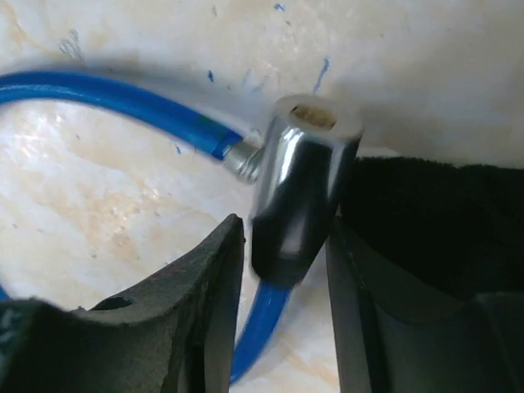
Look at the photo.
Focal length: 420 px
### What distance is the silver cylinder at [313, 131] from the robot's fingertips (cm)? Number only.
5.3

